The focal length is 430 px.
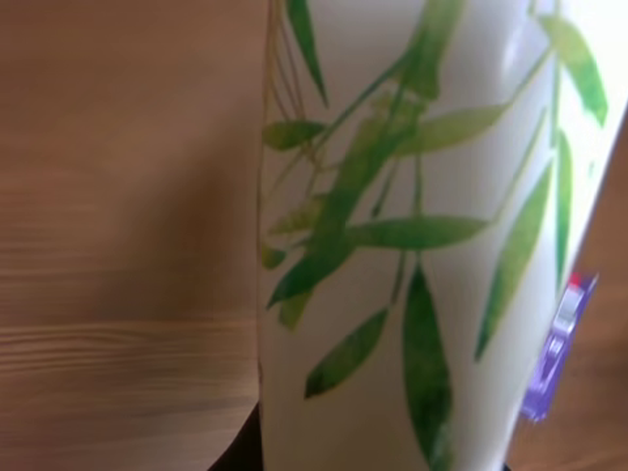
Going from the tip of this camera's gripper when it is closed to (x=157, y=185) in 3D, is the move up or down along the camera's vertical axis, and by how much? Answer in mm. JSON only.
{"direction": "up", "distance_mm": 75}

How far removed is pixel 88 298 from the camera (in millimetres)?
352

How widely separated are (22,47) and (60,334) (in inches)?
8.90

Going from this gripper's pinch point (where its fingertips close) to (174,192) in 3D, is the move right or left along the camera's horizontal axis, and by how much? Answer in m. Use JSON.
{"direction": "left", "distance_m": 0.120}

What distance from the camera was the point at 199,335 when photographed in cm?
36.1

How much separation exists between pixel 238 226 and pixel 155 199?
0.231 ft

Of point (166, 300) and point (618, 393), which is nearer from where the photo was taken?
point (166, 300)

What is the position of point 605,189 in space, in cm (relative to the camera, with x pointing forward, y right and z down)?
(40.1, 29.1, -4.7)

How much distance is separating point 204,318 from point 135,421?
100mm

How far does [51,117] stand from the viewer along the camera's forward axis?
34.9cm

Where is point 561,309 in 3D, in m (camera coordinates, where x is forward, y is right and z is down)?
(0.333, 0.205, 0.061)

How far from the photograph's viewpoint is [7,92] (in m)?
0.35

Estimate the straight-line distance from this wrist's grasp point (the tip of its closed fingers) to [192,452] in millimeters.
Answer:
323

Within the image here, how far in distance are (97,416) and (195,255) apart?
15.0cm

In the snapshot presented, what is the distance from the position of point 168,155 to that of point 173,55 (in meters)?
0.08

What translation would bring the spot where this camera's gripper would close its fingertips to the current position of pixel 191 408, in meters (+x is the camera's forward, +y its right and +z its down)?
(0.266, -0.108, 0.110)

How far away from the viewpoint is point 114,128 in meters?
0.35

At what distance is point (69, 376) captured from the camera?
0.35 metres

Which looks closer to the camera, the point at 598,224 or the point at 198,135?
the point at 198,135

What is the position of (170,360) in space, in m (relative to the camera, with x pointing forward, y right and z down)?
(0.359, -0.117, 0.103)

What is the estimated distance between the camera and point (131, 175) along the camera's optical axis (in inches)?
13.99

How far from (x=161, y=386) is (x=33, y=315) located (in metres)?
0.11

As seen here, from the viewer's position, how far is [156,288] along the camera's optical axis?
35.8 cm

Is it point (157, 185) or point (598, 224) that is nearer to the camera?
point (157, 185)

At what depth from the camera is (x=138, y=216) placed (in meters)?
0.36
